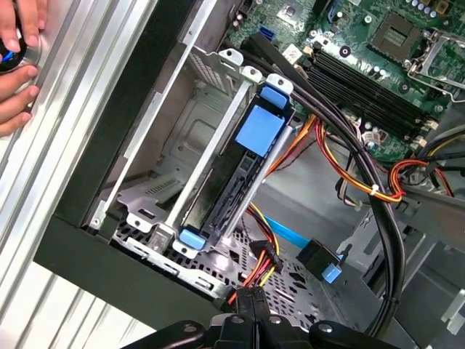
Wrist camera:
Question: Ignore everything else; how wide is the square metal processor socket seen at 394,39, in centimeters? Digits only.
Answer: 4.1

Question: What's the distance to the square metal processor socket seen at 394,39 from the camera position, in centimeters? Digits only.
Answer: 29.8

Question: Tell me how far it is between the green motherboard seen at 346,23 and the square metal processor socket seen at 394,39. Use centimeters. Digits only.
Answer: 5.4

